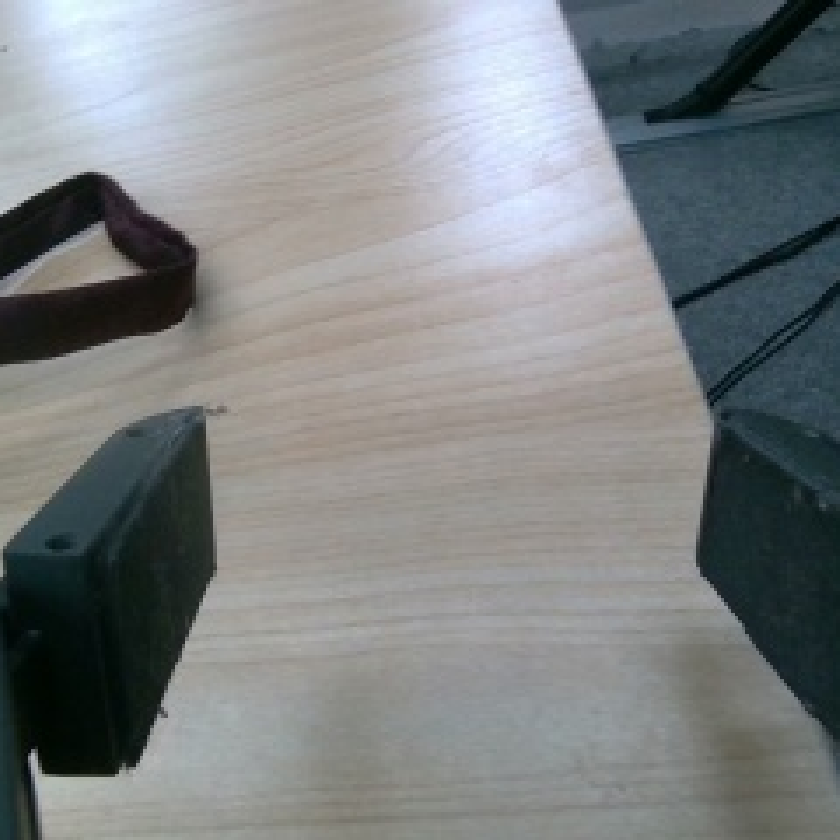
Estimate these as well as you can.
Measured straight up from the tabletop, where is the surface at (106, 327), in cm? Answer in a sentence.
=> It's 1.7 centimetres up.
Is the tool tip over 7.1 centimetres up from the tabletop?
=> nope
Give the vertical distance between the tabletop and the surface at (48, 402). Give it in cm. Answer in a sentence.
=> Its height is 0.0 centimetres.
